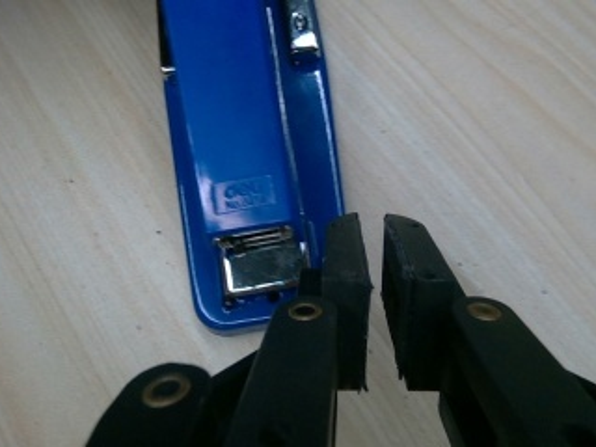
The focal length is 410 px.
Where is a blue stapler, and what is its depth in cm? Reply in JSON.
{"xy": [239, 45], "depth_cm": 10.2}
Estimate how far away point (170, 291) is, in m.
0.129
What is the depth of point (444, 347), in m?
0.074
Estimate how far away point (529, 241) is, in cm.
13.4
